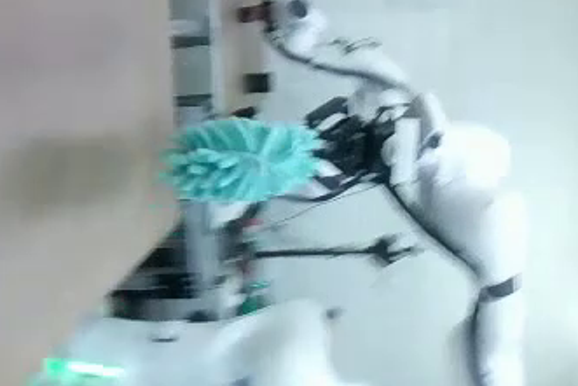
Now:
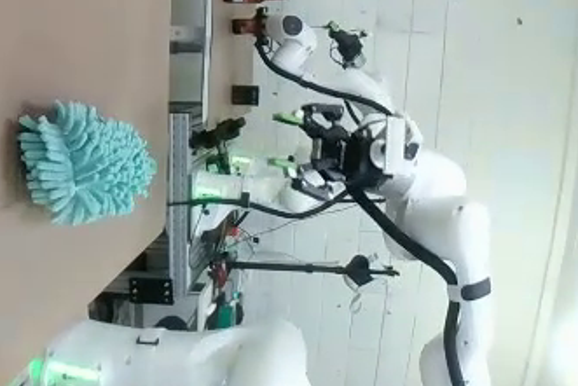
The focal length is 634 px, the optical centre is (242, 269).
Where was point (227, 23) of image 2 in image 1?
[234, 12]
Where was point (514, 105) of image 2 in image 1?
[529, 76]
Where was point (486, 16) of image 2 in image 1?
out of view
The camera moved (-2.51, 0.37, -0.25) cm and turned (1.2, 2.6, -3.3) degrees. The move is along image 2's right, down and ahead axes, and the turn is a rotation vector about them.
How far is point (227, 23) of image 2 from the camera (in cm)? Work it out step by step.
Same point in image 1: (234, 12)
Lens distortion: too large to triangulate
Depth ≈ 195.9 cm
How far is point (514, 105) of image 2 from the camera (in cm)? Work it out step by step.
Same point in image 1: (529, 76)
Lens distortion: too large to triangulate
Depth ≈ 311.7 cm
